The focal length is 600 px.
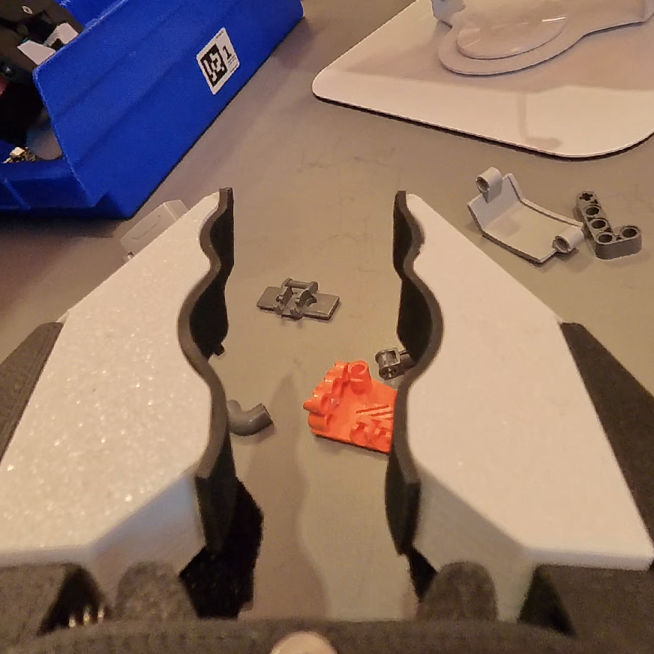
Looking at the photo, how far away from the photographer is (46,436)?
0.246 ft

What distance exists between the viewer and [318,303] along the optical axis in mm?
253

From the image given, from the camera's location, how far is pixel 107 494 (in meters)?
0.069

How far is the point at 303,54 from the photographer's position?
17.27 inches

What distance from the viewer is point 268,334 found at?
257mm

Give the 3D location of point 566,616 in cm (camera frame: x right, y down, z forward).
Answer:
(2.2, 2.7, 6.2)

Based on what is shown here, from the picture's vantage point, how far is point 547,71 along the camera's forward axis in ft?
0.999

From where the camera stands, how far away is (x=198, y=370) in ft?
0.276

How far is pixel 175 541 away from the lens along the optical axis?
0.074m

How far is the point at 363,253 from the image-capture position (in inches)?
10.56
